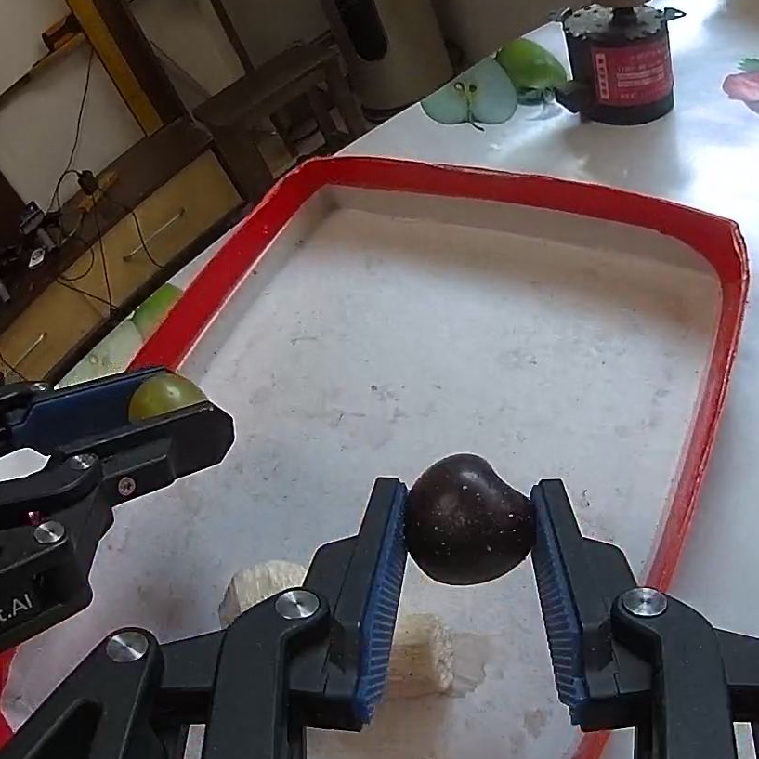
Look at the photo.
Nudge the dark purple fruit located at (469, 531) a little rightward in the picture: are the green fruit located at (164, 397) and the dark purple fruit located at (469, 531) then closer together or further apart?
further apart
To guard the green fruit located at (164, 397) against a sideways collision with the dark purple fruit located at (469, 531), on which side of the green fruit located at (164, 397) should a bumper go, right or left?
right
